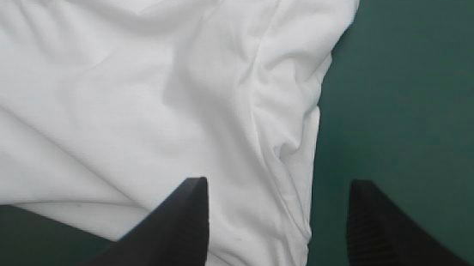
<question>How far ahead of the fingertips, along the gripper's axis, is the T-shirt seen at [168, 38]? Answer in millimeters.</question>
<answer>215 millimeters</answer>
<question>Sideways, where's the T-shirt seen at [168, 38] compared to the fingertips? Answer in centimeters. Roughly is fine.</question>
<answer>8 centimeters to the left</answer>
